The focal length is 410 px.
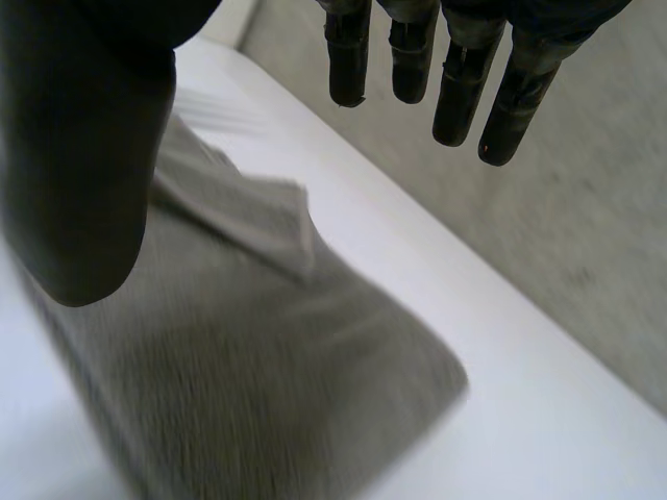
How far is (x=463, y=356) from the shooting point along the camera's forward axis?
38.5 centimetres

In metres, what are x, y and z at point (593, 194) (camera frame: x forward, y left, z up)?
(0.534, -0.346, 0.069)

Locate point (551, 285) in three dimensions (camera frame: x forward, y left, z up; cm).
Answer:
(57.5, -31.2, -5.5)

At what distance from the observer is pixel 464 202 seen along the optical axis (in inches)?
24.99

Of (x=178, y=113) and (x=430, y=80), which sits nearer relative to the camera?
(x=178, y=113)

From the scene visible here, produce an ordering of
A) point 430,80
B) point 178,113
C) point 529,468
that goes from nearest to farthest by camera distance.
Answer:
point 529,468
point 178,113
point 430,80

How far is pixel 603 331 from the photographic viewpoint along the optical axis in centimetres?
54.3

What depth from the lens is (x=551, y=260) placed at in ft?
1.875

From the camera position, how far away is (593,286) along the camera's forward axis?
0.545 meters

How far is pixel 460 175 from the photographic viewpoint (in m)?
0.634

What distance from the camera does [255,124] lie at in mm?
557

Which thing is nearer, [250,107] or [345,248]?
[345,248]

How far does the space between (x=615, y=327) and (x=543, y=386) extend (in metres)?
0.198

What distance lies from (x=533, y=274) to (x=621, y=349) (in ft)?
0.466

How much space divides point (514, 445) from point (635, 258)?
33.4cm

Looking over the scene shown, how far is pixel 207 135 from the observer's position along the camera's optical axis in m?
0.451

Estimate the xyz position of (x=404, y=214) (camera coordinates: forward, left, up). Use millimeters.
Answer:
(594, -108, 47)

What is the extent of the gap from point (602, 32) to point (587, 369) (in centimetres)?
42.1

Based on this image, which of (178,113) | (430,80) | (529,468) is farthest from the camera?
(430,80)

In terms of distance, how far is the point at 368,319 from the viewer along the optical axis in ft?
1.169

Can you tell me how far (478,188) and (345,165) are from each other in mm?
205

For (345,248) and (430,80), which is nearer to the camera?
(345,248)

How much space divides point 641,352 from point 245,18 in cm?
88.7
